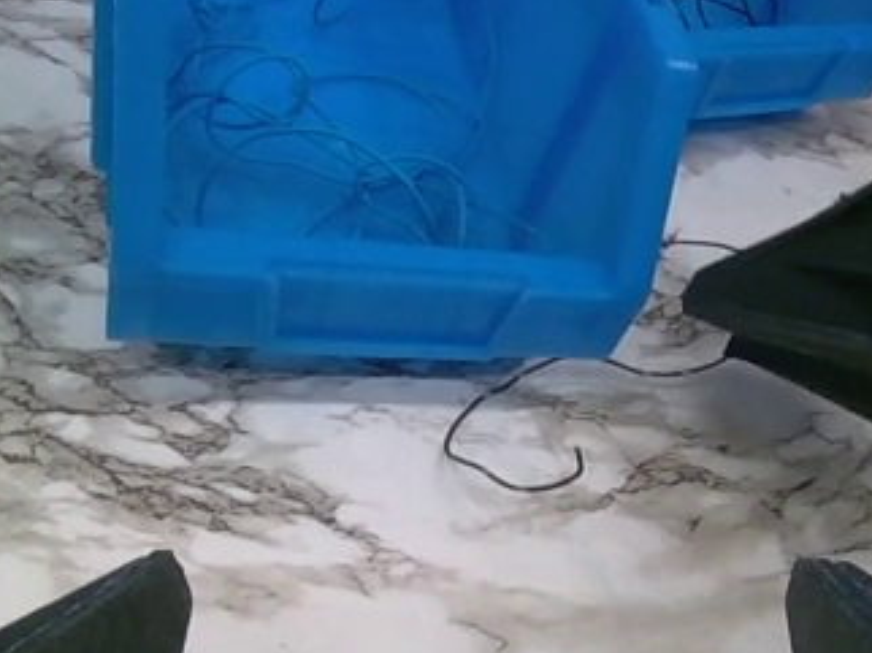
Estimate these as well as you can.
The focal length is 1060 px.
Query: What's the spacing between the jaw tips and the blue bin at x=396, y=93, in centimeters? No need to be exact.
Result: The straight-line distance between the gripper tips and the blue bin at x=396, y=93 is 31cm.
